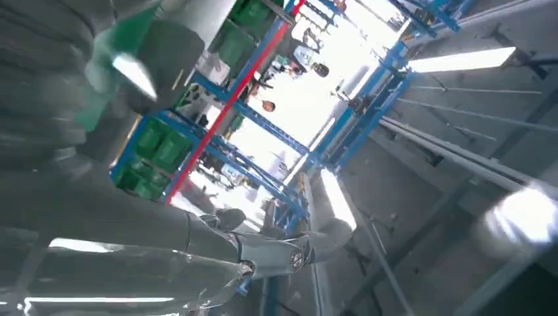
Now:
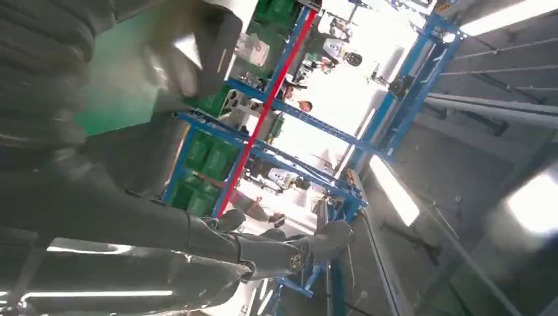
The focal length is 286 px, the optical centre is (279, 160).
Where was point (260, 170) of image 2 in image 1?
[214, 164]
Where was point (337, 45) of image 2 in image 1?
[307, 53]
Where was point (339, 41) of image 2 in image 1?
[309, 50]
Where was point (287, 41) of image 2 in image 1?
[257, 45]
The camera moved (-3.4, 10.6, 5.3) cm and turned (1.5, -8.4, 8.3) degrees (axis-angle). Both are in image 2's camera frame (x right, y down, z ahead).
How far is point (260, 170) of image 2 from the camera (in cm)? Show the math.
In image 1: (214, 164)
Lens distortion: small
Without the rotation = (214, 164) rotated by (-1.5, 8.4, -8.3) degrees = (259, 177)
Parallax in y = 177 - 170 = 7 px, too small to triangulate
Depth by eye: about 358.7 cm
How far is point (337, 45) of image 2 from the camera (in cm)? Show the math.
In image 1: (307, 53)
Lens distortion: small
Without the rotation = (307, 53) rotated by (-1.5, 8.4, -8.3) degrees = (334, 53)
Parallax in y = 53 - 45 = 8 px, too small to triangulate
Depth by eye: about 368.2 cm
